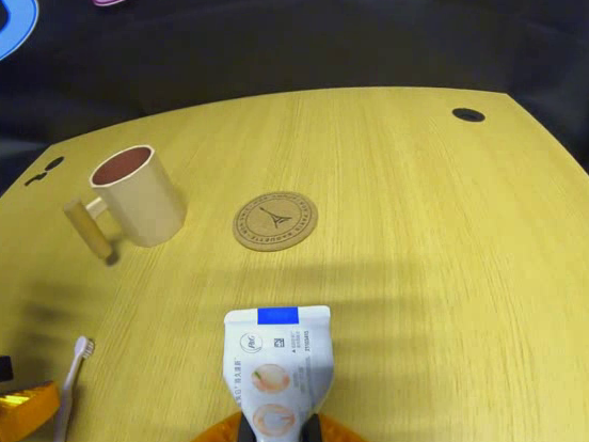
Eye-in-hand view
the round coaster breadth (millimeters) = 88
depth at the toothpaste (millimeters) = 135
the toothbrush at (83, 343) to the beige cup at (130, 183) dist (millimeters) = 180
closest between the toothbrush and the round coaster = toothbrush
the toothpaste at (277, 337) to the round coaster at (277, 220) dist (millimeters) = 233
